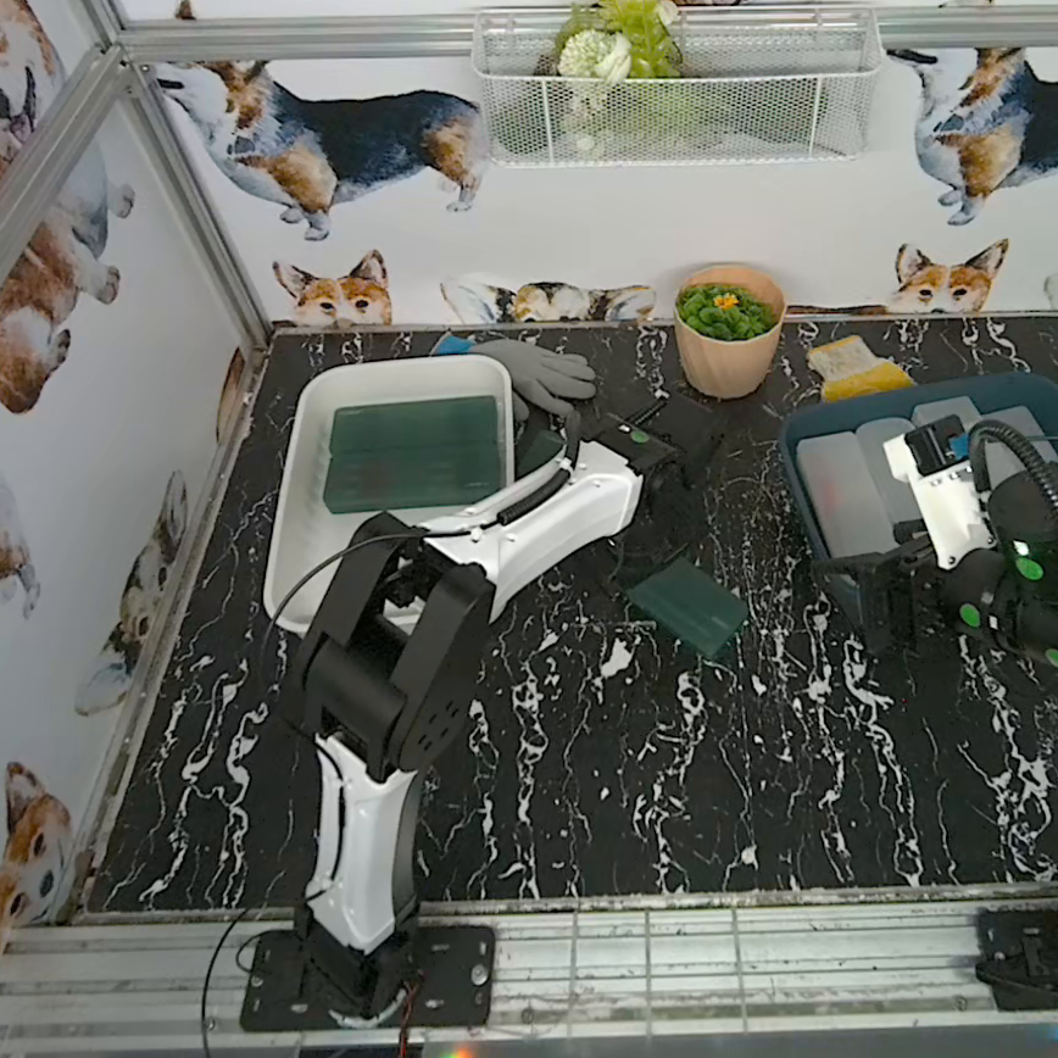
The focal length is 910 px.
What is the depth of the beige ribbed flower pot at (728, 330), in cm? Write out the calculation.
Physical size: about 12.5 cm
Endpoints: (675, 330), (780, 330)
Size in the image = 780 - 675 = 105 px
Distance = focal length * physical size / size in the image = 910 * 12.5 / 105 = 108.3 cm
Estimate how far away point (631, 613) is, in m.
0.969
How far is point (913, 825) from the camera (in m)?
0.832
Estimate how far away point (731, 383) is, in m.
1.126
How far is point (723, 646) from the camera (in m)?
0.941
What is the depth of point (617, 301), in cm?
126.6
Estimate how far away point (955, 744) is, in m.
0.881
